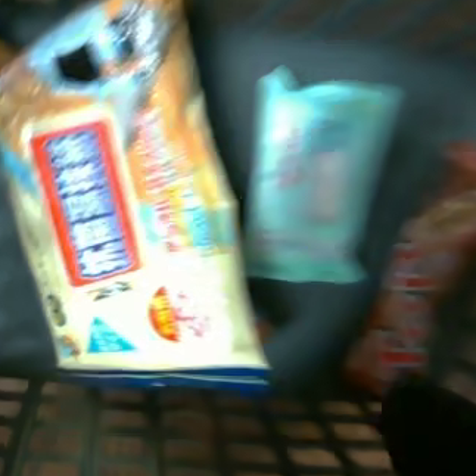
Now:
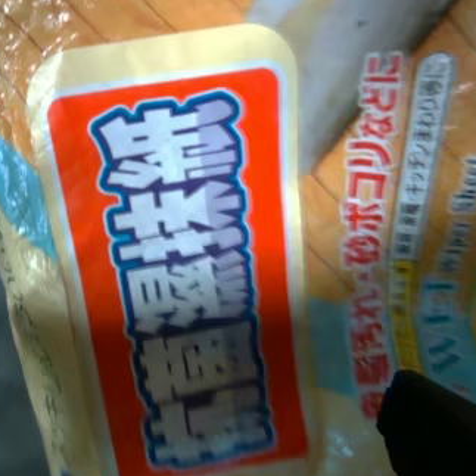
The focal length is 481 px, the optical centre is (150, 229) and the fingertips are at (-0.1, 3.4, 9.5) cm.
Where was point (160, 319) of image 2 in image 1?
[78, 215]
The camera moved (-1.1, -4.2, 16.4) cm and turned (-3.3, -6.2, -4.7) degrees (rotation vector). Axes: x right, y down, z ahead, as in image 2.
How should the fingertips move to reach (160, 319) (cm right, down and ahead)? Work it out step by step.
Same point in image 1: (78, 215)
Lens distortion: small
With the camera's turn undone = (78, 215) rotated by (3.3, 6.2, 4.7) degrees = (133, 184)
Disparity in y = 184 - 319 = -135 px
Pixels from centre = 184 - 229 = -45 px
Depth = (focal length × move down - pixels from centre × move ahead) / disparity = (481 × (-4.2) - (-45) × 16.4) / (-135) = (-2020.2 - (-738)) / (-135) = -1282.2 / (-135) = 9.5 cm
Right of the camera = (x - centre x) × depth / focal length = (160 - 150) × 9.5 / 481 = 0.2 cm
Down from the camera = (y - centre y) × depth / focal length = (319 - 229) × 9.5 / 481 = 1.8 cm
Offset = (right, down, depth) - fingertips = (0.2, 1.8, 9.5) - (-0.1, 3.4, 9.5) = (0.3, -1.6, 0.0) cm
If I closed now, would that point be between the fingertips? maybe
